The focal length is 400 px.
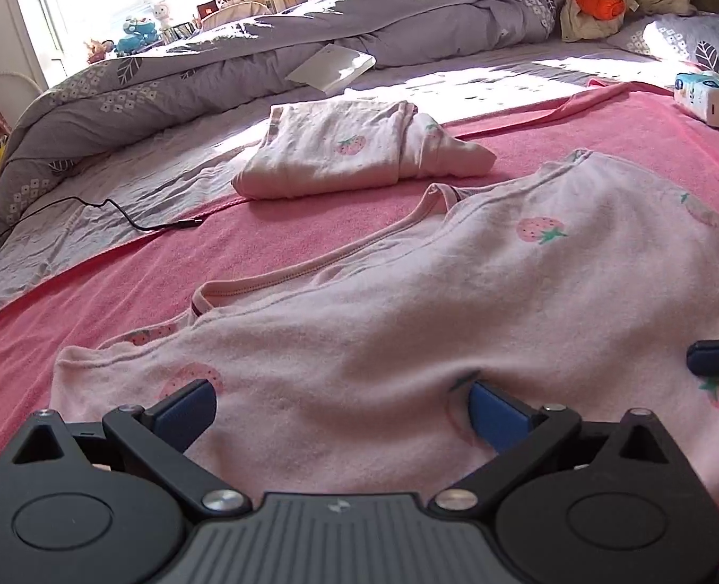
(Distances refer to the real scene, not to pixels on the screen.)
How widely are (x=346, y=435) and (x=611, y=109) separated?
0.560m

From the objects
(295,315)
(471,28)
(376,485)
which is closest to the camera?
(376,485)

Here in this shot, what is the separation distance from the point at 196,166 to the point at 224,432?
1.478 ft

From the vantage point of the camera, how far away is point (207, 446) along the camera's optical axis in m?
0.141

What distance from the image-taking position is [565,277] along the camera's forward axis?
7.06 inches

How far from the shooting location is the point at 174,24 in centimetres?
215.0

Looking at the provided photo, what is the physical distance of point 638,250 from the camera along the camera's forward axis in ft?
0.589

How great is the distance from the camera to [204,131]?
26.74 inches

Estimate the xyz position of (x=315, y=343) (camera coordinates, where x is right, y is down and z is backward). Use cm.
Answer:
(-1.9, 2.2, -17.1)

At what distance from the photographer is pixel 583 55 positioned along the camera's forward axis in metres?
0.705

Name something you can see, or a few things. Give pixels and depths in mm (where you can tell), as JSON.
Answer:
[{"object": "pale pink strawberry-print garment", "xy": [447, 307], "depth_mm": 175}, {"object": "pink towel blanket", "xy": [75, 286], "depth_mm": 317}, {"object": "grey quilt", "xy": [234, 52], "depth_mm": 733}, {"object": "black cable", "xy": [128, 214]}, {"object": "tissue pack", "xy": [712, 100]}]

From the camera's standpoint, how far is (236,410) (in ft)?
0.506

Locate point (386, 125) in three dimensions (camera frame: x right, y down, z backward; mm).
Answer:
(27, -165, -371)

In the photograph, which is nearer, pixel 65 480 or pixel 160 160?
pixel 65 480

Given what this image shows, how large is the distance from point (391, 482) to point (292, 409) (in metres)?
0.050

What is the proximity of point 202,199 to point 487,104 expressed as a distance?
1.350 ft

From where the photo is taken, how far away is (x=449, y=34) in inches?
31.57

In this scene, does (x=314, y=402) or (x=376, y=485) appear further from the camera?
(x=314, y=402)
